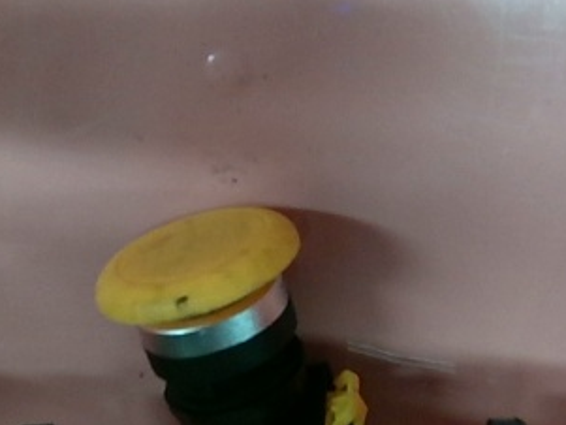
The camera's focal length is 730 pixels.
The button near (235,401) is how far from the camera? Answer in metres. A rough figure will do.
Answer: Approx. 0.13 m
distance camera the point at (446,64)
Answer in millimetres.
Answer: Approx. 137 mm
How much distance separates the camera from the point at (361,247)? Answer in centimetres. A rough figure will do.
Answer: Approx. 15 cm
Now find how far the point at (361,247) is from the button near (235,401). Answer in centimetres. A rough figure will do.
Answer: Approx. 4 cm
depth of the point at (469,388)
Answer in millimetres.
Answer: Approx. 156 mm
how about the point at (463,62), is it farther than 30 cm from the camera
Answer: Nope
